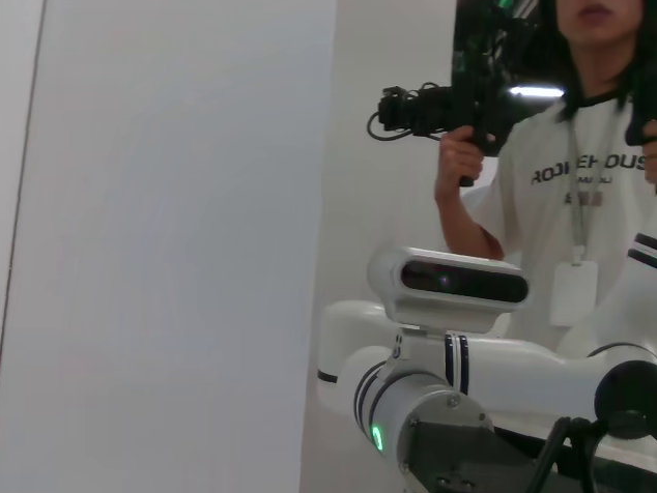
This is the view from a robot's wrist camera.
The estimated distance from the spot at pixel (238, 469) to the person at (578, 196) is 0.71 meters.
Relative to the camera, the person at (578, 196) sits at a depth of 1.08 meters.
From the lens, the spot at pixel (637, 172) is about 1.01 meters away.
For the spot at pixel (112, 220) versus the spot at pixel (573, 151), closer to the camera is the spot at pixel (112, 220).
